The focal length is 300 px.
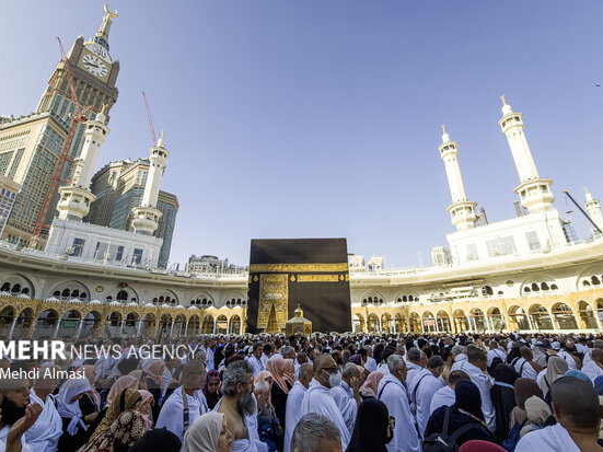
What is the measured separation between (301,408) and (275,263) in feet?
71.1

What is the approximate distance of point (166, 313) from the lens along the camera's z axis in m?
25.0

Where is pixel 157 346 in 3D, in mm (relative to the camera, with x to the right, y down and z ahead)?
(-3840, 3208, 7902)

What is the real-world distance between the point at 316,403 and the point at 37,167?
67.1m

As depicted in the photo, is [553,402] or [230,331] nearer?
[553,402]

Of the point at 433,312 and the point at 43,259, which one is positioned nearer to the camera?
the point at 43,259

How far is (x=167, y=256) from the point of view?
74.2 meters

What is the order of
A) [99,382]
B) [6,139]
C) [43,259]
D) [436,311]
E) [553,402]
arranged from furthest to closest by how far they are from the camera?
[6,139]
[436,311]
[43,259]
[99,382]
[553,402]

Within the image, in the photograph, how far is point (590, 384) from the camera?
4.85 ft

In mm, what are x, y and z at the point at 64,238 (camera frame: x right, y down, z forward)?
(-21433, 1120, 26830)

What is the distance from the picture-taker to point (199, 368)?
2.55 metres

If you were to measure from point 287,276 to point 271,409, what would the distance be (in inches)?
814

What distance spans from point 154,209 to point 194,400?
34.4 m

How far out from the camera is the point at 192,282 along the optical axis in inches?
1092

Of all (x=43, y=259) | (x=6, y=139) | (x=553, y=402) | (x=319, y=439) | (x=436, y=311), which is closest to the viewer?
(x=319, y=439)

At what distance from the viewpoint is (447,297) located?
26425 mm

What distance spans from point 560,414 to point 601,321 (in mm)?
23754

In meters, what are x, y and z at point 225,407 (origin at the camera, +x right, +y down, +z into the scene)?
(-0.53, 1.27, 2.08)

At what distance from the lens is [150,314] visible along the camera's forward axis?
24.3m

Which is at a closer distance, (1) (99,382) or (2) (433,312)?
(1) (99,382)

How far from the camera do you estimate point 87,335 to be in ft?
69.5

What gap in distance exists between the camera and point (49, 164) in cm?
5339

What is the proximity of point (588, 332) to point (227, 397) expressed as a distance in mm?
24503
